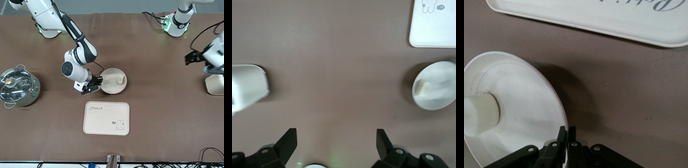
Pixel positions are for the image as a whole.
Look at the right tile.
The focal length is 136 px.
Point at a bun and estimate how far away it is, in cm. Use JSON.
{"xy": [480, 115], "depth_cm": 19.5}
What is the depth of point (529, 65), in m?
0.15
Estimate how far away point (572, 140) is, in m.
0.13
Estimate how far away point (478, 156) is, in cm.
21.5
